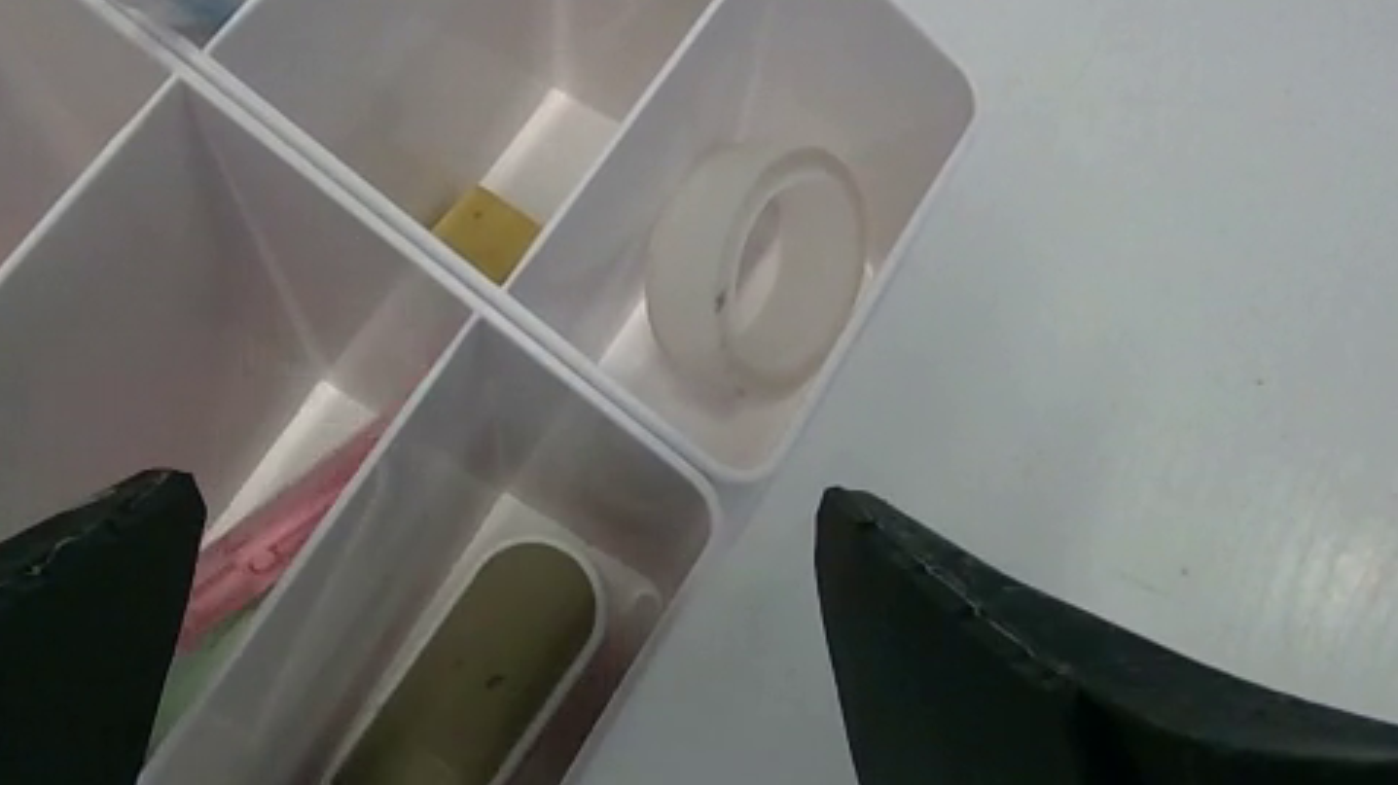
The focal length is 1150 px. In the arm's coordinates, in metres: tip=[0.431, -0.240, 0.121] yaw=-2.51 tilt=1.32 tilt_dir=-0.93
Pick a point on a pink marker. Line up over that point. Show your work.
Pink marker: pixel (237, 567)
Spot straight below the gripper: (521, 620)
Gap right in the picture ≈ -0.043 m
Gap up in the picture ≈ 0.002 m
Picture right, in the arm's axes = (cos(yaw), sin(yaw)) = (cos(-2.51), sin(-2.51)) = (-0.807, -0.590)
Picture up, in the arm's axes = (-sin(yaw), cos(yaw)) = (0.590, -0.807)
Move = gap right · picture right + gap up · picture up = -0.043 · (-0.807, -0.590) + 0.002 · (0.590, -0.807) = (0.036, 0.024) m
New position = tip + move = (0.431, -0.240) + (0.036, 0.024) = (0.467, -0.216) m
Length of the move = √(0.036² + 0.024²) = 0.043 m
Lined up already (within 0.02 m)? 0.043 ≥ 0.02, so no
